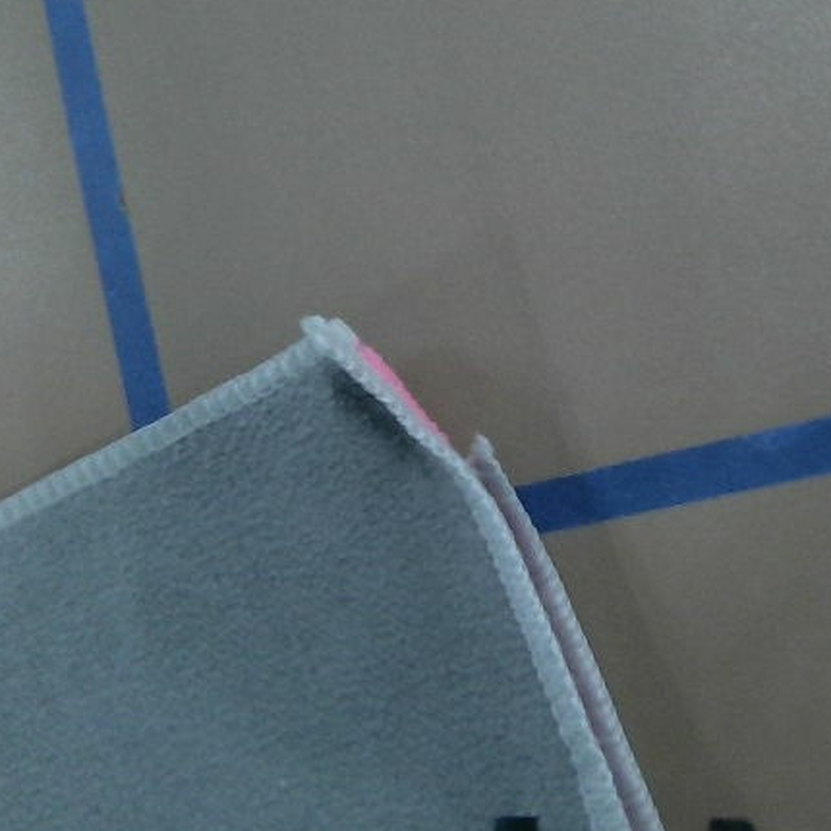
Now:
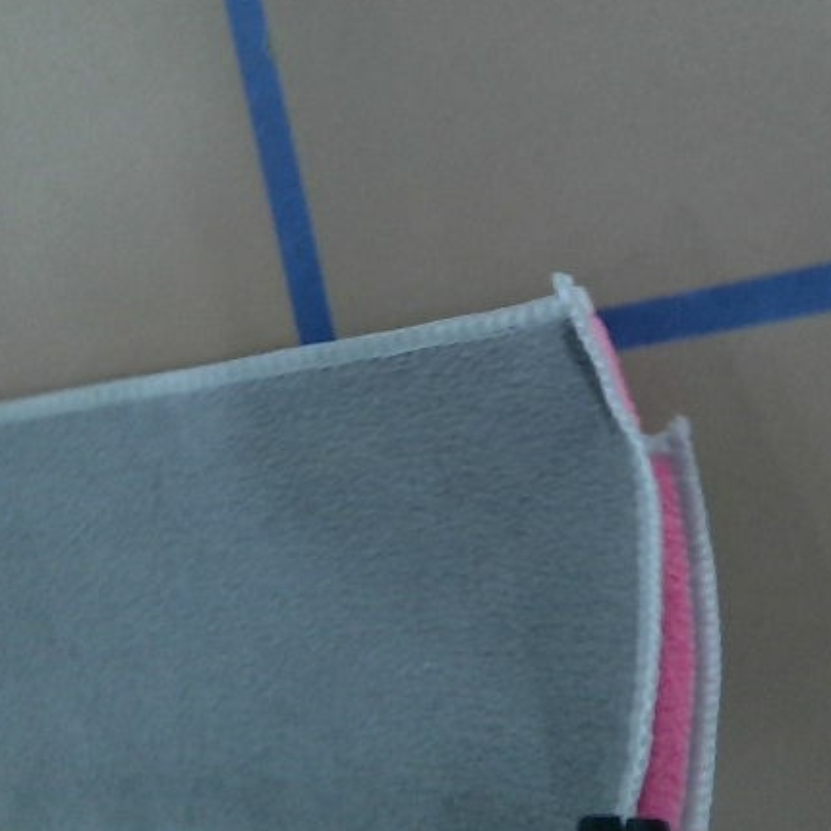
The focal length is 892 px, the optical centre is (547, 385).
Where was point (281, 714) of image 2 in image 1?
out of view
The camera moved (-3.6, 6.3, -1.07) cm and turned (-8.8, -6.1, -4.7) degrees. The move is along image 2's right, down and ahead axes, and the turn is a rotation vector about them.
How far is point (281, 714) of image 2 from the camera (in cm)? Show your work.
Same point in image 1: out of view, so can't triangulate
Depth by eye ≈ 21.4 cm
